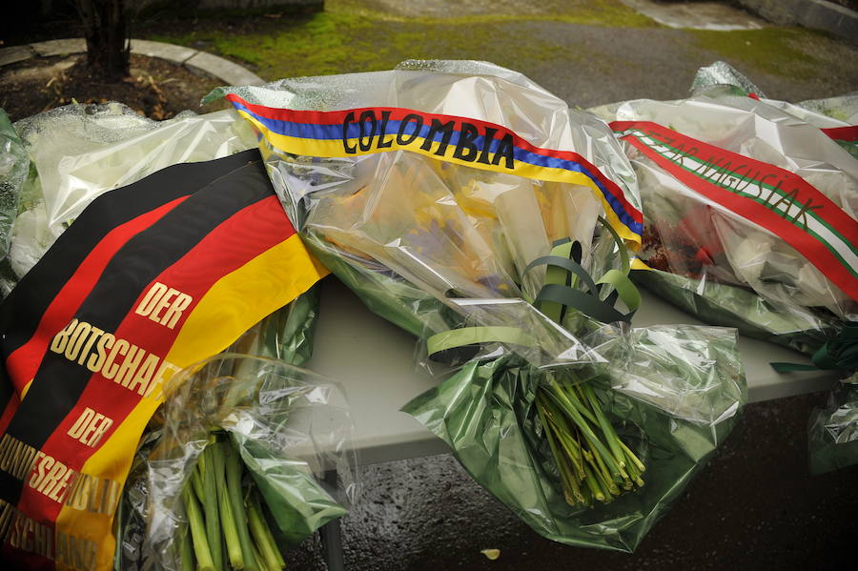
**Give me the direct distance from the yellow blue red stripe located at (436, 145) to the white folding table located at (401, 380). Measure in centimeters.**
around 27.5 centimeters

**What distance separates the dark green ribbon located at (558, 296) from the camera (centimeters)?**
around 96.6 centimeters

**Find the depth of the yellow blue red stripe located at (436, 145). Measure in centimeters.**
around 102.8 centimeters

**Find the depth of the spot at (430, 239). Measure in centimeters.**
around 101.3 centimeters

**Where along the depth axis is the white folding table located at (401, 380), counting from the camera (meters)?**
around 1.032 meters

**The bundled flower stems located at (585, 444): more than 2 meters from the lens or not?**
nope

